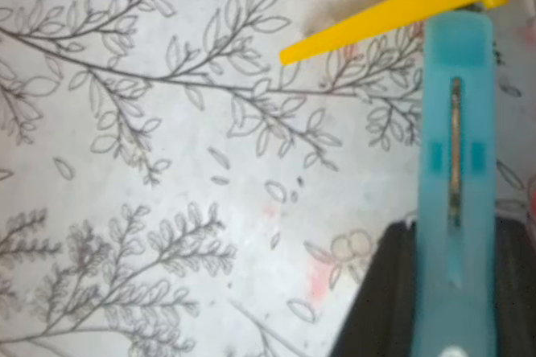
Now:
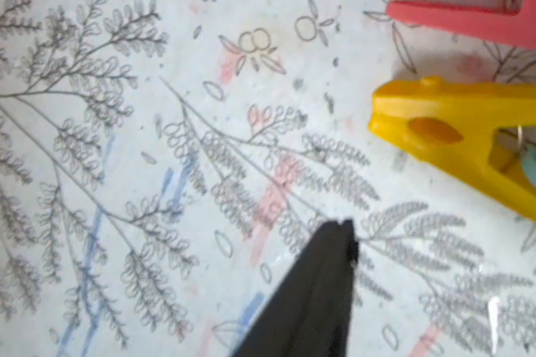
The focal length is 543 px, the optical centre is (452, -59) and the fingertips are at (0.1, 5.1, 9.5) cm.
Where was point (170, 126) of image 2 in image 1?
out of view
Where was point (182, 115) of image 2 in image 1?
[261, 344]
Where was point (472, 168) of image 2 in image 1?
out of view
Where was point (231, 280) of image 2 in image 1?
out of view
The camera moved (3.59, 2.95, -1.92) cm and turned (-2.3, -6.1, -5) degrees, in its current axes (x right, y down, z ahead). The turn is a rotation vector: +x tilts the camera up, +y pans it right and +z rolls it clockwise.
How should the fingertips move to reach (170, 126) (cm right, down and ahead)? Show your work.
Same point in image 1: out of view, so can't triangulate
Estimated depth ≈ 14.2 cm
Right of the camera ≈ -7.4 cm
Down from the camera ≈ 4.5 cm
From the fingertips = (right, down, depth) - fingertips = (-7.4, 4.5, 14.2) - (0.1, 5.1, 9.5) = (-7.5, -0.6, 4.7) cm
Would closing now pinch that exact spot? no
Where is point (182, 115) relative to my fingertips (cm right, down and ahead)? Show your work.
Same point in image 1: (261, 344)
Lens distortion: small
With the camera's turn undone = (261, 344) rotated by (2.3, 6.1, 5) degrees = (297, 284)
Disparity in y = 284 - 115 = 169 px
Pixels from centre = 284 - (-59) = 343 px
Depth = (focal length * move down - pixels from centre * move ahead) / disparity = (543 * 2.95 - 343 * (-1.92)) / 169 = (1601.85 - (-658.56)) / 169 = 2260.41 / 169 = 13.4 cm
Right of the camera ≈ -6.7 cm
Down from the camera ≈ 4.0 cm
From the fingertips = (right, down, depth) - fingertips = (-6.7, 4.0, 13.4) - (0.1, 5.1, 9.5) = (-6.8, -1.1, 3.9) cm
Would closing now pinch that exact spot? no
